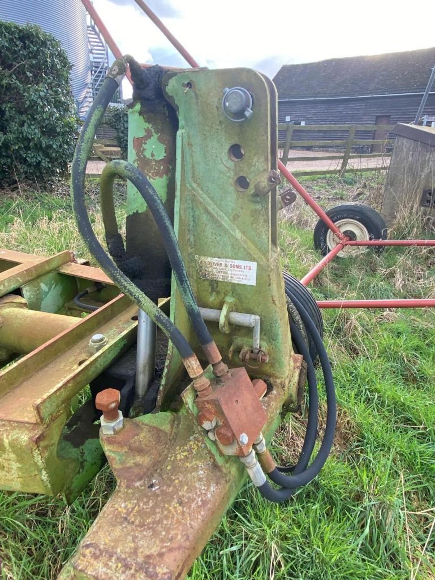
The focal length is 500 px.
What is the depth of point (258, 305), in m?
1.104
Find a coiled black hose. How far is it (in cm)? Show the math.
Location: (329, 428)
Edge pixels: (288, 497), (305, 310)
Apparent size = √((305 - 288)² + (497 - 310)²) = 188 px
Real size ≈ 44.3 cm
Depth = focal length × real size / apparent size = 500 × 44.3 / 188 = 117.8 cm
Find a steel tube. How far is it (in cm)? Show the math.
Location: (145, 354)
Edge pixels: (141, 397), (146, 314)
Apparent size = √((146 - 141)² + (397 - 314)²) = 83 px
Real size ≈ 18.5 cm
Depth = focal length × real size / apparent size = 500 × 18.5 / 83 = 111.4 cm
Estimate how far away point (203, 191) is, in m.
1.052
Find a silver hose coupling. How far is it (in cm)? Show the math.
Location: (253, 468)
Edge pixels: (247, 453), (261, 485)
Apparent size = √((261 - 247)² + (485 - 453)²) = 35 px
Real size ≈ 6.4 cm
Depth = focal length × real size / apparent size = 500 × 6.4 / 35 = 91.4 cm
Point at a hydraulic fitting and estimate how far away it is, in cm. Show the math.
Location: (264, 454)
Edge pixels: (258, 435), (270, 472)
Apparent size = √((270 - 258)² + (472 - 435)²) = 39 px
Real size ≈ 7.5 cm
Depth = focal length × real size / apparent size = 500 × 7.5 / 39 = 96.2 cm
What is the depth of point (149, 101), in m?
1.037
